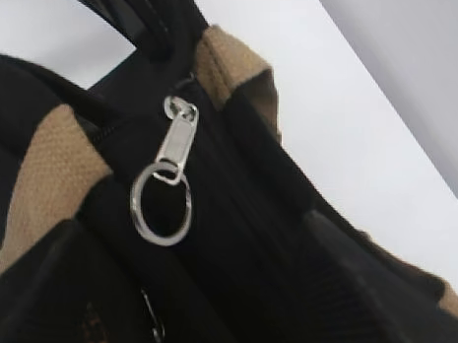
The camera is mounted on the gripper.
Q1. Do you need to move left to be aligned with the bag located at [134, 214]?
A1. yep

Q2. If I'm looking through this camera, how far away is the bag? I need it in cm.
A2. Looks like 14.1cm.

